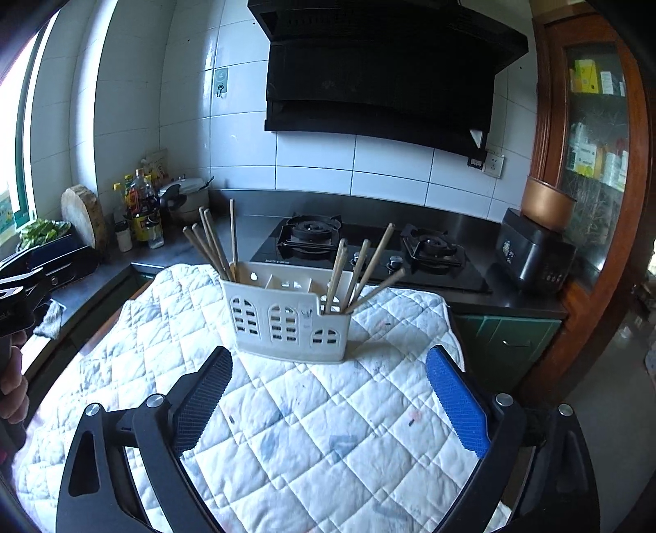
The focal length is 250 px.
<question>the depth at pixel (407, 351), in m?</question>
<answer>0.431 metres</answer>
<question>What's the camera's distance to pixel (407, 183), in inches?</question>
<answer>38.2 inches</answer>
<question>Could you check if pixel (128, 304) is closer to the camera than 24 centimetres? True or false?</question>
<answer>false</answer>
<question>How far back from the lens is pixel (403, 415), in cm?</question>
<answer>31.9 centimetres</answer>
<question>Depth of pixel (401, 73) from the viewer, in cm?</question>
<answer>66.2 centimetres</answer>
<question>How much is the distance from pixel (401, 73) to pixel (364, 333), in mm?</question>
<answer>893 millimetres</answer>
